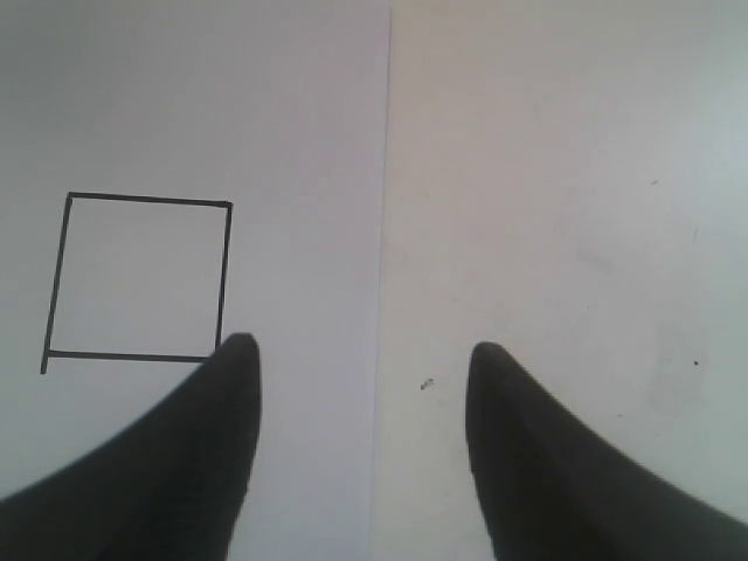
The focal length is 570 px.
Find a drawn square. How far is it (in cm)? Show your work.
Pixel: (142, 279)
Edge pixels: (53, 283), (224, 292)
Apparent size = sqrt((224 - 53)^2 + (292 - 283)^2) = 171 px
Physical size ≈ 8.8 cm
Depth = focal length * physical size / apparent size = 570 * 8.8 / 171 = 29.3 cm
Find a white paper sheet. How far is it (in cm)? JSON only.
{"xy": [305, 117], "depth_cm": 32.8}
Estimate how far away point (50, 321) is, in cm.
29.5
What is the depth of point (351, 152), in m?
0.324
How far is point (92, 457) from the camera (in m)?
0.074
